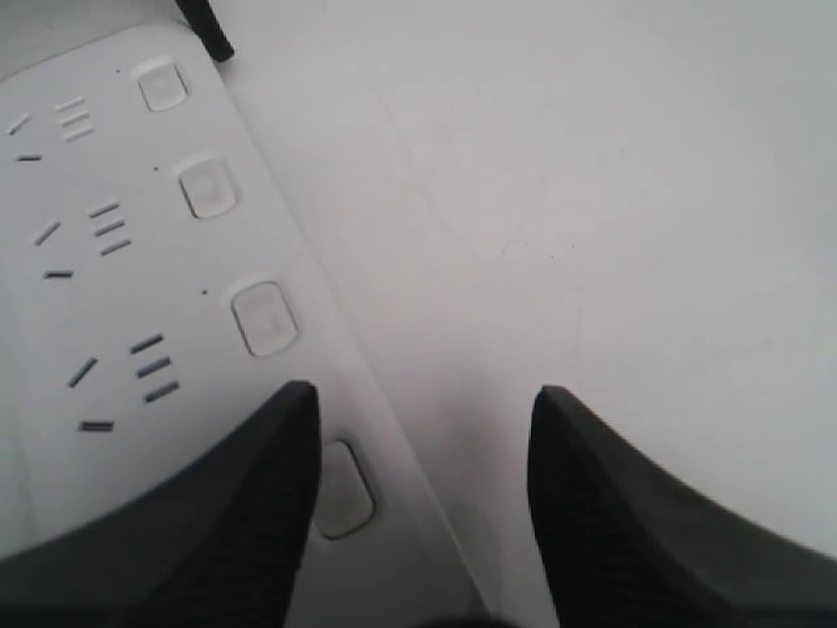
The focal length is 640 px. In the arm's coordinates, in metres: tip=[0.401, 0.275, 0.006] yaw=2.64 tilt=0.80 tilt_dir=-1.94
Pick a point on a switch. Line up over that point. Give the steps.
Switch: pixel (343, 488)
Spot straight below the gripper: (428, 471)
Offset right in the picture ≈ -0.015 m
Offset up in the picture ≈ -0.004 m
Picture right, in the arm's axes = (cos(yaw), sin(yaw)) = (cos(2.64), sin(2.64)) = (-0.877, 0.481)
Picture up, in the arm's axes = (-sin(yaw), cos(yaw)) = (-0.481, -0.877)
Move = offset right × picture right + offset up × picture up = -0.015 × (-0.877, 0.481) + (-0.004) × (-0.481, -0.877) = (0.015, -0.004) m
New position = tip + move = (0.401, 0.275) + (0.015, -0.004) = (0.416, 0.271) m
Length of the move = √(0.015² + (-0.004)²) = 0.016 m
Lined up before moving (within 0.02 m)? 0.016 < 0.02, so yes
